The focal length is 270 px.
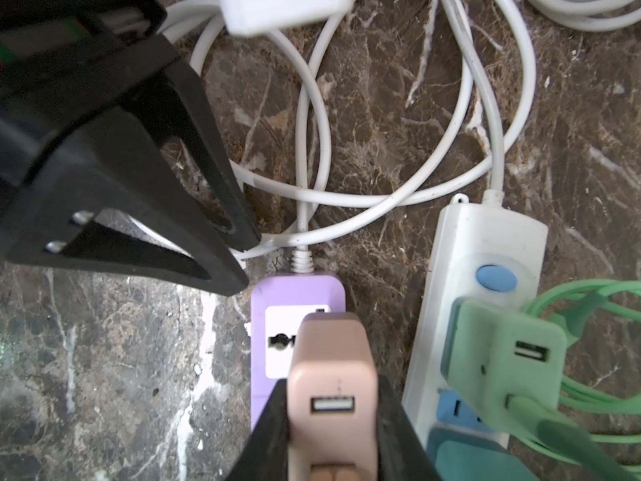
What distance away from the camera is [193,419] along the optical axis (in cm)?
16.8

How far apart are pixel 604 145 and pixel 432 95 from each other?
12.1 centimetres

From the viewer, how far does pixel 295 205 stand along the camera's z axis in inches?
6.76

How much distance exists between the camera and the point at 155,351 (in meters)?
0.170

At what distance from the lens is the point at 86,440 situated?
0.554 ft

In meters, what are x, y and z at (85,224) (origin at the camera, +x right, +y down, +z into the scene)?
(-0.075, -0.005, 0.090)

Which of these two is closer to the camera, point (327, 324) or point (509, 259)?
point (327, 324)

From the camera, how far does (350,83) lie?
174mm

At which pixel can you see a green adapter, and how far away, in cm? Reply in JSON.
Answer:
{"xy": [506, 362], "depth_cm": 9.5}

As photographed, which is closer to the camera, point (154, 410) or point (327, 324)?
point (327, 324)

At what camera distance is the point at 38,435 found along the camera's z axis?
0.556 feet

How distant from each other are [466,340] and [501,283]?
0.139 ft

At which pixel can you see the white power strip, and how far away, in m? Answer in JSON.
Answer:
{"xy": [486, 233], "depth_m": 0.140}

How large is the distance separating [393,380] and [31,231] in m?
0.177

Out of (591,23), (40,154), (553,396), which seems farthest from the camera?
(591,23)

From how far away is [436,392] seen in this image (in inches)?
5.46

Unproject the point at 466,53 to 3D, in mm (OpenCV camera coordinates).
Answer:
(91, -109, 162)

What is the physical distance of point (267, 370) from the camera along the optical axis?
13.8cm

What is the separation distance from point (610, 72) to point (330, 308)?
0.789 ft
